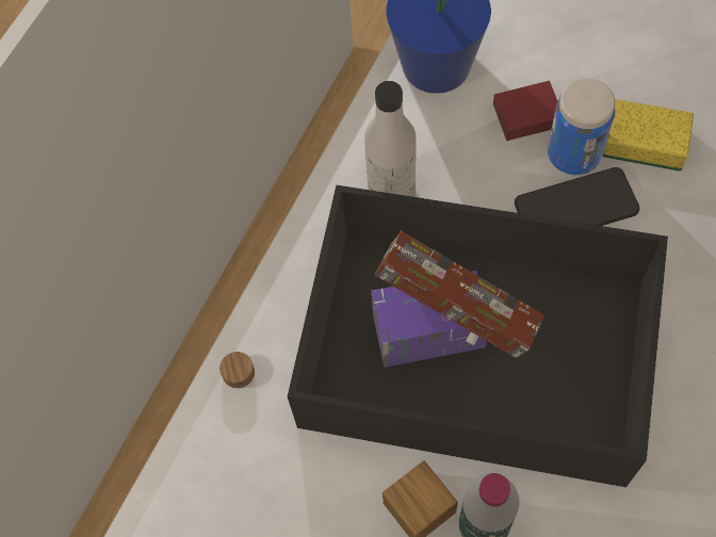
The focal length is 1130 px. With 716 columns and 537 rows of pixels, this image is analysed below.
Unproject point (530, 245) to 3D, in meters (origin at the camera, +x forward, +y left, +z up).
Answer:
(1.332, -0.204, 0.027)

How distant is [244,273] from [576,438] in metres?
1.000

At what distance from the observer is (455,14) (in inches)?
55.04

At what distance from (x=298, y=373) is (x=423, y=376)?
7.19 inches

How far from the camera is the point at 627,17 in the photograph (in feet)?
5.010

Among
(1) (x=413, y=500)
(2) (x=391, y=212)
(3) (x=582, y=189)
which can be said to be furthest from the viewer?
(3) (x=582, y=189)

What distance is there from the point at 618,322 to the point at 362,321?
1.003 ft

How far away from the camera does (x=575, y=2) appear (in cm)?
154.1

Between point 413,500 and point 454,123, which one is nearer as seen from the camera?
point 413,500

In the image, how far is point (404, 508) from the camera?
1.209m

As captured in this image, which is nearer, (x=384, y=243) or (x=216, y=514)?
(x=216, y=514)

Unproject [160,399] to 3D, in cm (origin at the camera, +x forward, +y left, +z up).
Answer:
(205.8, 36.1, -23.8)

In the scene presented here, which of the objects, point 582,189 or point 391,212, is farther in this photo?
point 582,189

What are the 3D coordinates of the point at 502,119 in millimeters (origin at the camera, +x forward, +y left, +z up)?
(1448, -186, 191)

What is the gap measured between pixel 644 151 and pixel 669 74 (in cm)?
14.8

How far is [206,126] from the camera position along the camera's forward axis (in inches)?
70.91

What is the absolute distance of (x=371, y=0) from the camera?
7.884 ft

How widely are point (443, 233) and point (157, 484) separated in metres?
0.444

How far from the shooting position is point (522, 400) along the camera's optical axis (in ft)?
4.299

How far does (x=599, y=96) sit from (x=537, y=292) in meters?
0.245

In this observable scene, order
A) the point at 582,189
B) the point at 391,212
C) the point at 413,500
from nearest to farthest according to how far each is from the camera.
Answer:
the point at 413,500
the point at 391,212
the point at 582,189

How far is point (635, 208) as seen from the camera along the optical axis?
1400 mm

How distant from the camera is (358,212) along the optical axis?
4.401 feet
